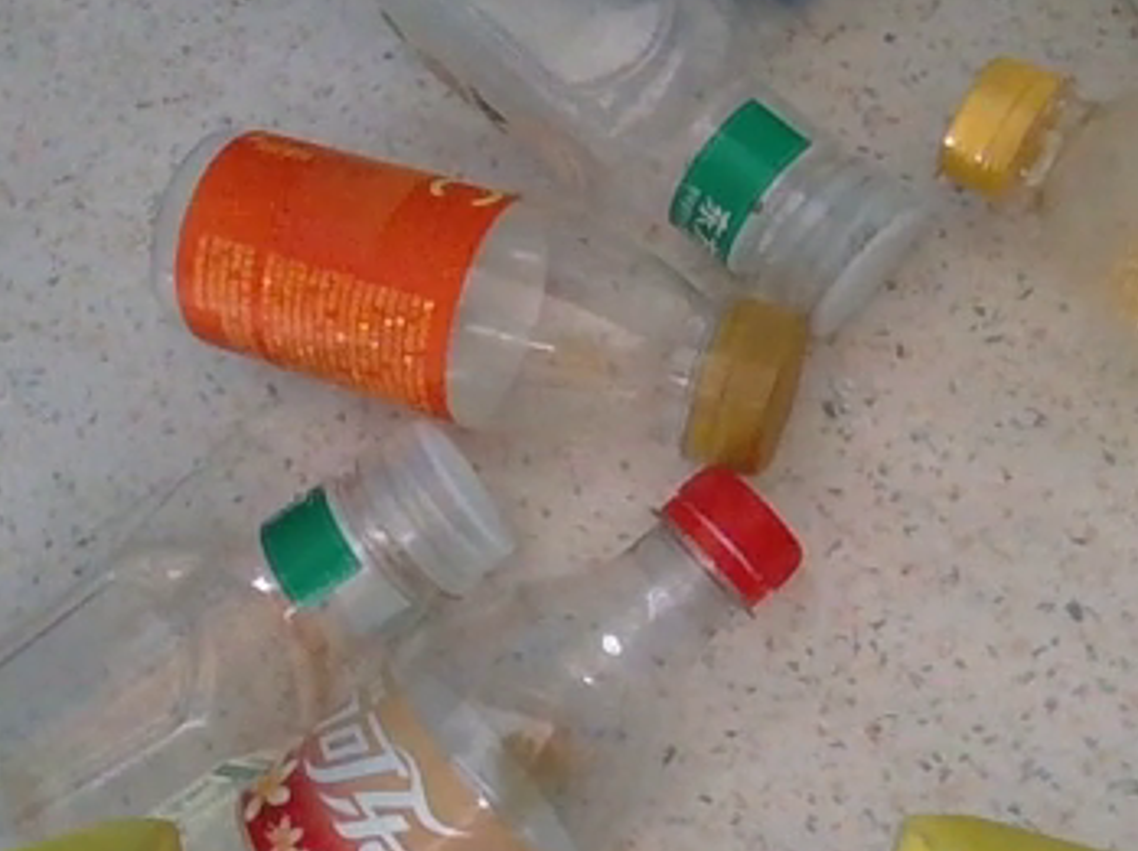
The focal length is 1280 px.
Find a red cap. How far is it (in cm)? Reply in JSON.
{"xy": [718, 513], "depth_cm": 26.8}
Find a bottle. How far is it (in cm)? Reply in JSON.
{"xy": [464, 787], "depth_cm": 25.1}
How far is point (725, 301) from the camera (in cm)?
28.9
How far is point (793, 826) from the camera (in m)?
0.29
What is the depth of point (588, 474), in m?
0.33
